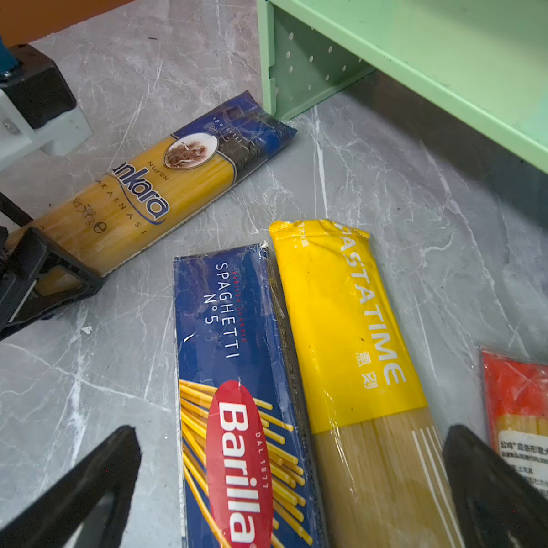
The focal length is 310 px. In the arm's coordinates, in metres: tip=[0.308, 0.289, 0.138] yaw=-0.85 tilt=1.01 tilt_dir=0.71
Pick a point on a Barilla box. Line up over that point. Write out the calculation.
Barilla box: at (253, 501)
Going straight down, the gripper lands at: (288, 449)
Error right in the picture ~ -0.018 m
Error up in the picture ~ -0.022 m
Picture right, in the arm's axes = (cos(yaw), sin(yaw)) = (cos(-0.85), sin(-0.85)) = (0.660, -0.751)
Picture up, in the arm's axes = (-sin(yaw), cos(yaw)) = (0.751, 0.660)
Move = error right * picture right + error up * picture up = -0.018 * (0.660, -0.751) + (-0.022) * (0.751, 0.660) = (-0.028, -0.001) m
New position = tip + move = (0.308, 0.289) + (-0.028, -0.001) = (0.280, 0.288) m
Length of the move = sqrt((-0.028)**2 + (-0.001)**2) = 0.028 m
Lined up to begin with (within 0.02 m)? 0.028 >= 0.02, so no
